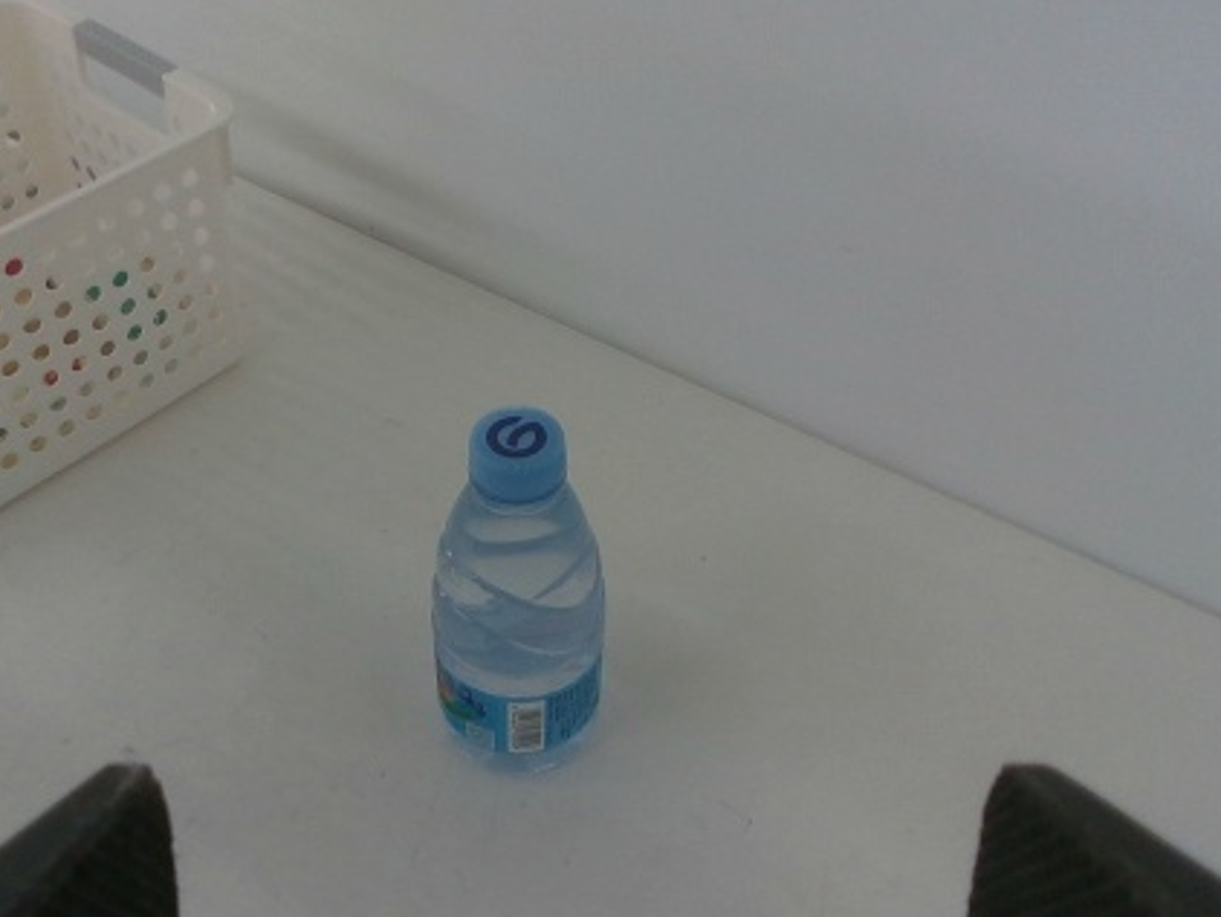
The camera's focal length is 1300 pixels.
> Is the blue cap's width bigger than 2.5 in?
No
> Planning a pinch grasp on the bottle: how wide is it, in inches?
2.3 in
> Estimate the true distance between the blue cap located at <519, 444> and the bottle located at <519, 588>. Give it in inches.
2.0 in
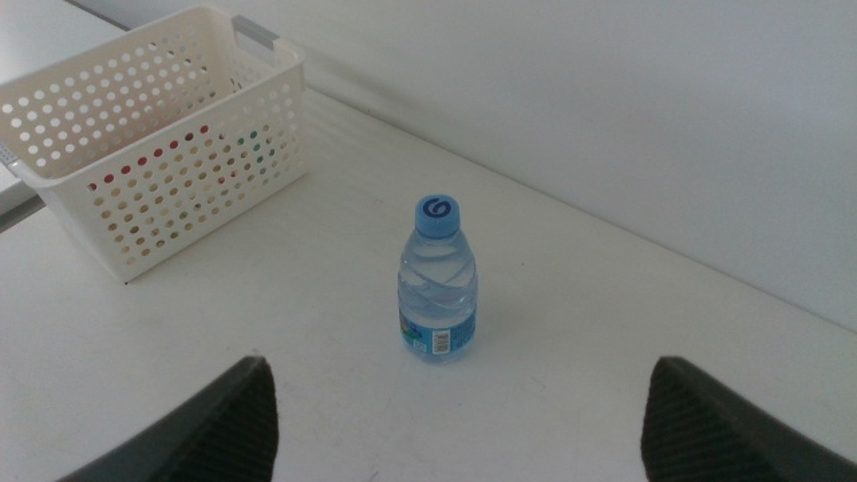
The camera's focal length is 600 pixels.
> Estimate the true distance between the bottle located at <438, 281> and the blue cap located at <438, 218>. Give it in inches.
2.2 in
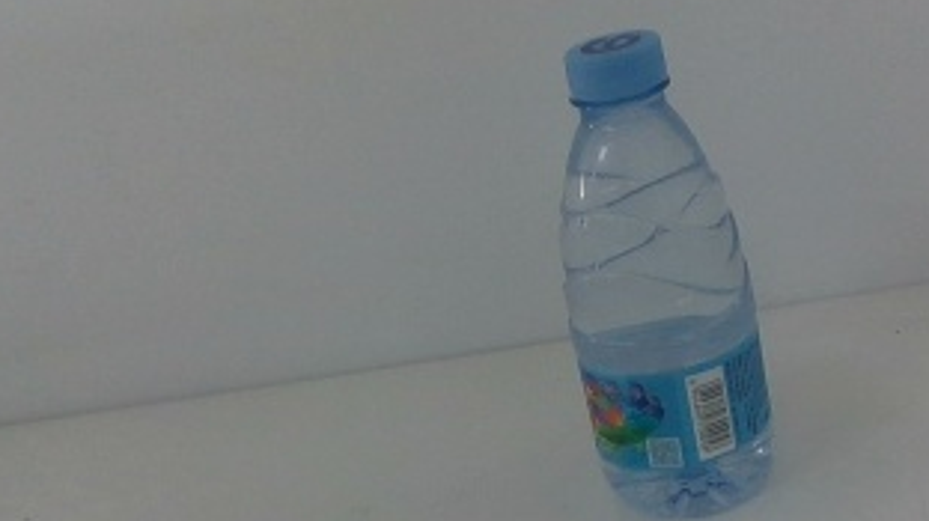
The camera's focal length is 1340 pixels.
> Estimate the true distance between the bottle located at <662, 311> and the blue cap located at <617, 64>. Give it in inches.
3.2 in
